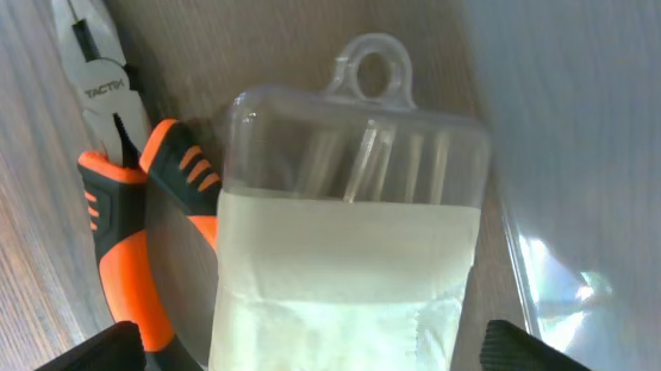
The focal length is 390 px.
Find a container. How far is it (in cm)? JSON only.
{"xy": [355, 175], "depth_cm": 9.3}
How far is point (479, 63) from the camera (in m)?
0.12
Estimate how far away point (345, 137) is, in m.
0.09
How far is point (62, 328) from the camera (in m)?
0.14
